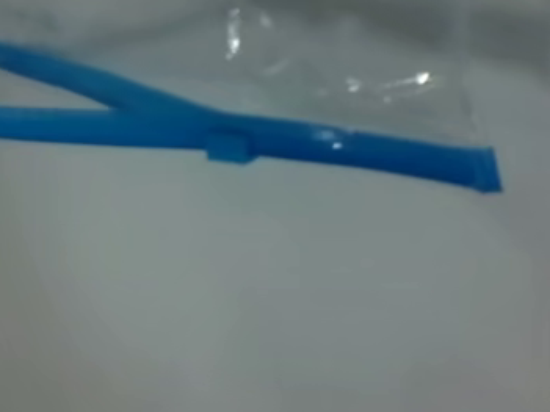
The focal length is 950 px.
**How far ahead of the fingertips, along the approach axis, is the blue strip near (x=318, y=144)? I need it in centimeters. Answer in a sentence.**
The fingertips would draw even with the blue strip near (x=318, y=144) after a forward move of 11.3 centimeters.

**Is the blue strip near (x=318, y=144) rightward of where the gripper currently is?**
yes

